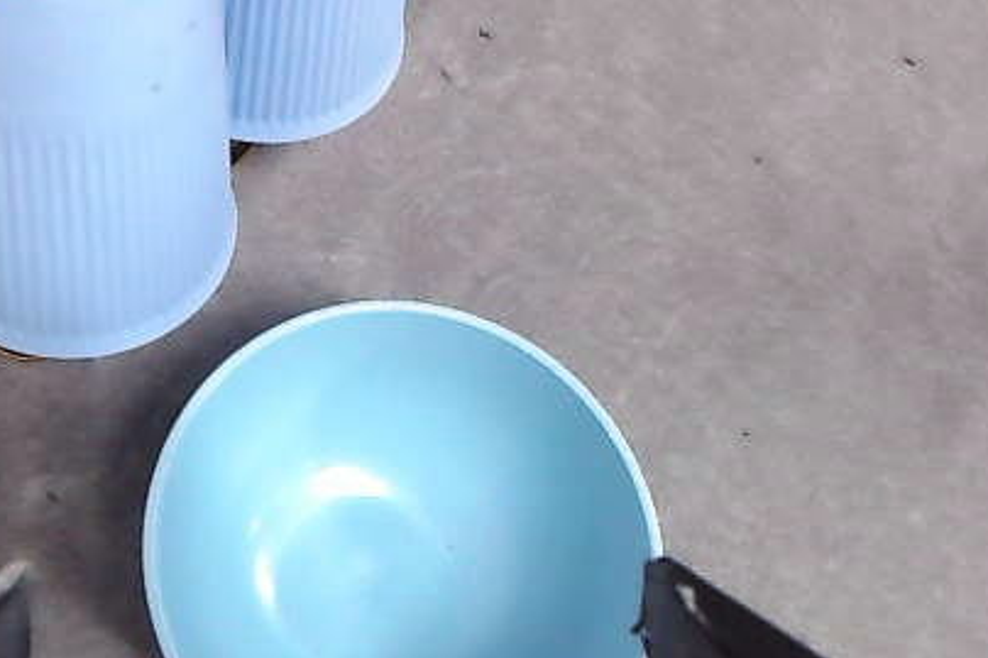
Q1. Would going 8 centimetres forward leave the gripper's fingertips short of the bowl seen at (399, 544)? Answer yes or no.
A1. Yes

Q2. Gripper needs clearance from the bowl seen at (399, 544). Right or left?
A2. Left

